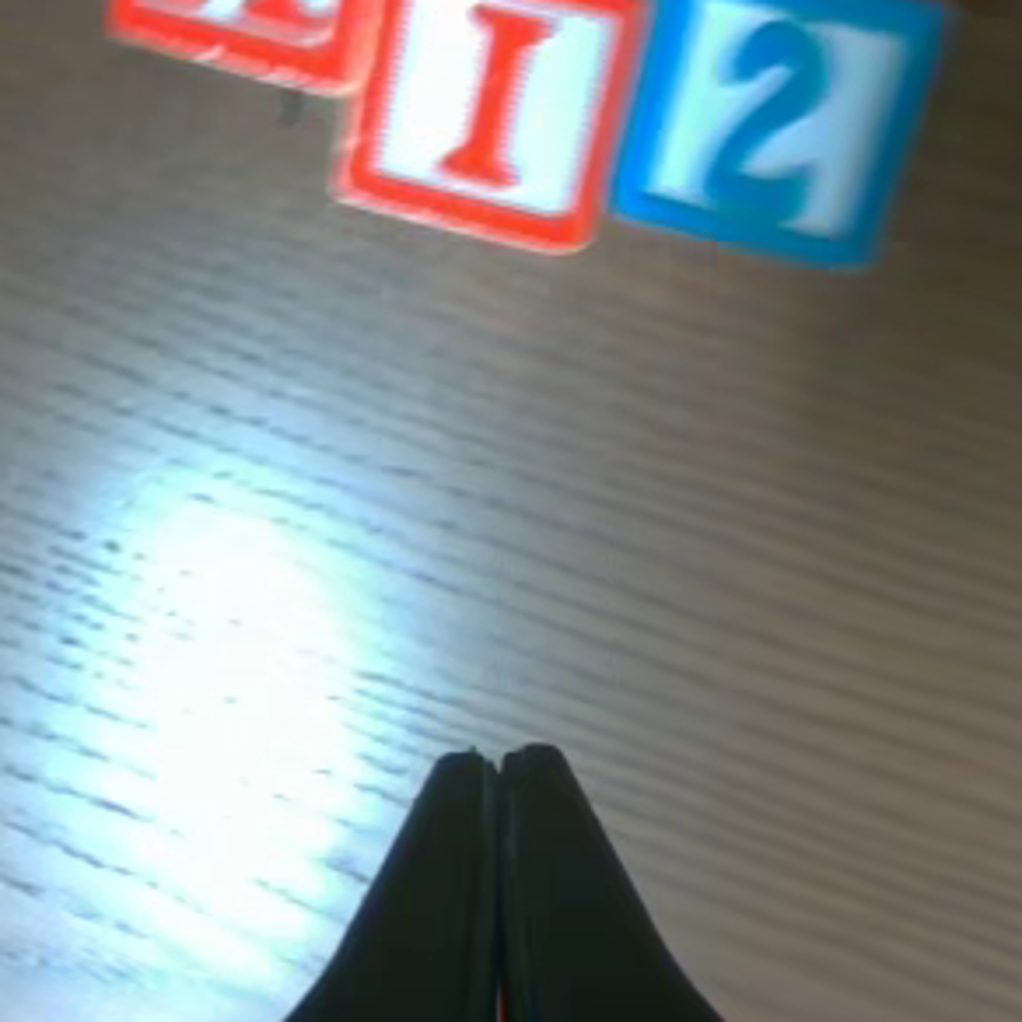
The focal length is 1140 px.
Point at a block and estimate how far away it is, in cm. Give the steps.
Position in the image: (785, 78)
Edges: (637, 77), (910, 140)
Size in pixels = √((910 - 637)² + (140 - 77)²) = 280 px
Real size ≈ 3.0 cm
Distance from the camera = focal length · real size / size in pixels = 1140 · 3.0 / 280 = 12.2 cm
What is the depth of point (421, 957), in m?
0.061
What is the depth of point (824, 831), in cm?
17.5
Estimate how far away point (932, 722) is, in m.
0.169
